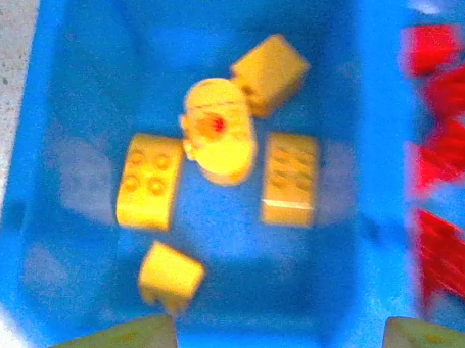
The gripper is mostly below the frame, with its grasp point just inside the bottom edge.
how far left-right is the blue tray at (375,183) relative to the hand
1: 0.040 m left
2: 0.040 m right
2
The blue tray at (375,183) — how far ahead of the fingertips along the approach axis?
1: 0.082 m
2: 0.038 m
1
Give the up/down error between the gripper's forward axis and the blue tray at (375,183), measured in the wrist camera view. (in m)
0.001 m up.
